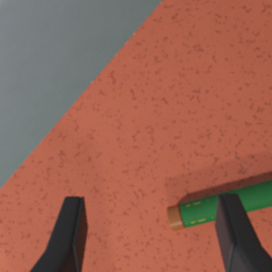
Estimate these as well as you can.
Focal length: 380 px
Taking depth into account, point (209, 92) and the marker @ (247, 194) are 3.0 inches apart.
From the viewpoint of this photo, the marker @ (247, 194) is 9.3 inches away.
The distance between the lens and point (113, 133) is 11.1 inches.
The photo places point (16, 53) at a depth of 29.1 inches.
In camera coordinates, point (120, 52) has a depth of 11.4 inches.
From the lens, point (197, 201) is about 9.7 inches away.
The estimated distance from point (113, 133) to point (197, 201) is 3.1 inches.
A string stretched from point (100, 227) to point (120, 52) would measure 5.1 inches.
